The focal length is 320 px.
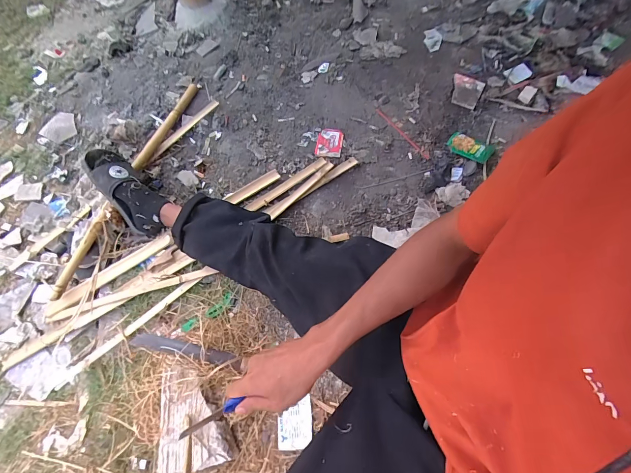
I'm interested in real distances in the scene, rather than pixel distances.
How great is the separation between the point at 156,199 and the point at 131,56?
82.4 centimetres

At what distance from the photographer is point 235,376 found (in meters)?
0.685

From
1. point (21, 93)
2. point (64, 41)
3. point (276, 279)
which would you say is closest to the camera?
point (276, 279)

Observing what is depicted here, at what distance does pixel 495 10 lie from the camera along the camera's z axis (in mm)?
1121

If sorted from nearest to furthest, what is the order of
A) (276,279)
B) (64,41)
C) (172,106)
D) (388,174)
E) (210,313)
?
(276,279) < (210,313) < (388,174) < (172,106) < (64,41)

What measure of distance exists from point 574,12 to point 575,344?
1.442 m

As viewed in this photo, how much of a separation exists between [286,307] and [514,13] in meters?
1.300

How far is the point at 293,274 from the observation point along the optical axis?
0.555m

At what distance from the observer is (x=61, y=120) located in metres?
1.111

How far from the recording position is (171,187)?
0.950 metres

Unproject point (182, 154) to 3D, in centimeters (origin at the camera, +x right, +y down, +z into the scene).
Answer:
(-42.5, -26.3, 100.7)

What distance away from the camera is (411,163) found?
921mm

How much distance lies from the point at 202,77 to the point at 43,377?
1020 mm

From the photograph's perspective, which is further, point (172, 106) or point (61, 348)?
point (172, 106)

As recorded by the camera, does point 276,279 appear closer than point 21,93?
Yes

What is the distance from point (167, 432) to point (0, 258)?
722 millimetres

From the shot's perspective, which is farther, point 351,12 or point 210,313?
point 351,12

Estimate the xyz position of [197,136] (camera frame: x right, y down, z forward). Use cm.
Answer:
(-38.8, -32.8, 103.3)

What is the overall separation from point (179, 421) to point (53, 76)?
55.73 inches

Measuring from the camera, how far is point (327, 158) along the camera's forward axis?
3.035ft

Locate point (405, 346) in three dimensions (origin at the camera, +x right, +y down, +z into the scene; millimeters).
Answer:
(110, 133, 389)

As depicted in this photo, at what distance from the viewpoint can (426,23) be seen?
1162mm

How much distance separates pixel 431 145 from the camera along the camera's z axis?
0.938 metres
